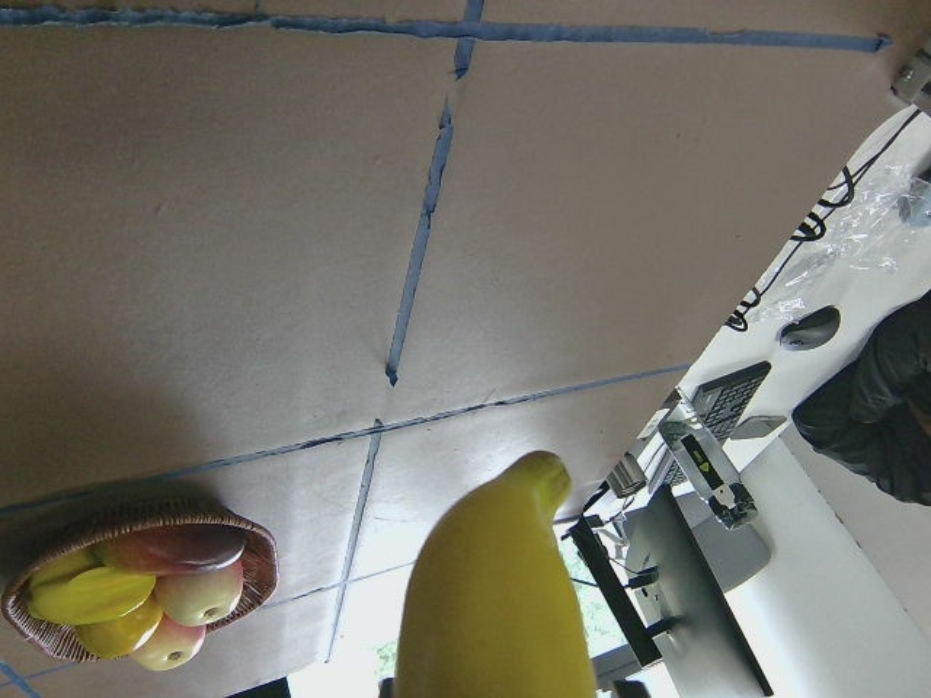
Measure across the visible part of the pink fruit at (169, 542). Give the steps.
Real span ≈ 4.2 cm
Opposite edges: (169, 525), (171, 573)
Span in the image = √((171 − 169)² + (573 − 525)²) = 48 px
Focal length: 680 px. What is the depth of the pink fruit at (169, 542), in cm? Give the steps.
Depth = focal length × real span / span in the image = 680 × 4.2 / 48 = 59.5 cm
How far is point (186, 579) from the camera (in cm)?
62.2
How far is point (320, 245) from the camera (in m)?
0.441
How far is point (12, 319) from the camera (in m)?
0.392
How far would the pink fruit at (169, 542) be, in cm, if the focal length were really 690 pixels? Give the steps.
Depth = focal length × real span / span in the image = 690 × 4.2 / 48 = 60.4 cm
